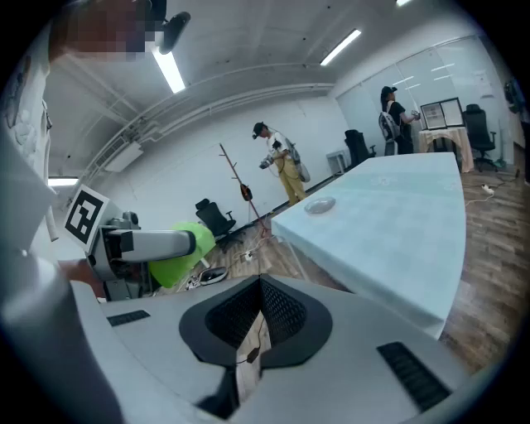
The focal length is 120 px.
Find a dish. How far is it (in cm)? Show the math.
Position in the image: (320, 205)
Opposite edges: (306, 210), (336, 200)
Apparent size = √((336 − 306)² + (210 − 200)²) = 32 px
Actual size ≈ 17.2 cm
Distance = focal length × actual size ÷ apparent size = 120 × 17.2 ÷ 32 = 64.5 cm
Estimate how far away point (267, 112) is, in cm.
296.6
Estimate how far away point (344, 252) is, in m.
0.32
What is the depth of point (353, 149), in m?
2.62
